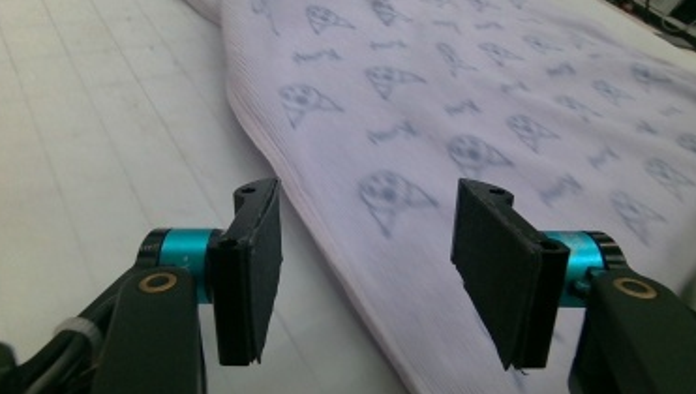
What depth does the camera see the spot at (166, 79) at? Around 16.9 centimeters
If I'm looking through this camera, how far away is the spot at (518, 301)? Around 7.5 centimeters
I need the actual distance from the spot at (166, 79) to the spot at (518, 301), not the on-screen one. Around 15.9 centimeters
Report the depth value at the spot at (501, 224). Around 8.2 centimeters
